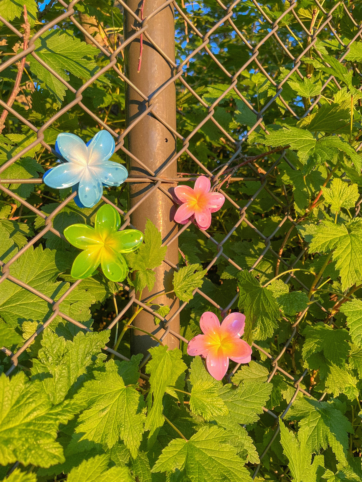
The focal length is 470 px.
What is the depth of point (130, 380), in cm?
47.7
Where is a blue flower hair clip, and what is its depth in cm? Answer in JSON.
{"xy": [85, 167], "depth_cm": 43.9}
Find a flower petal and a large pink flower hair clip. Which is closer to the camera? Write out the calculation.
Flower petal: pixel (63, 176), depth ≈ 42.6 cm
Large pink flower hair clip: pixel (220, 342), depth ≈ 54.4 cm
Comparison: 42.6 < 54.4
Answer: flower petal
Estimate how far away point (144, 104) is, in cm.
47.9
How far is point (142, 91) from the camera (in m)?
0.477
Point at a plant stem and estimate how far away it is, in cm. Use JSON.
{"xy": [116, 315], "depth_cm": 50.9}
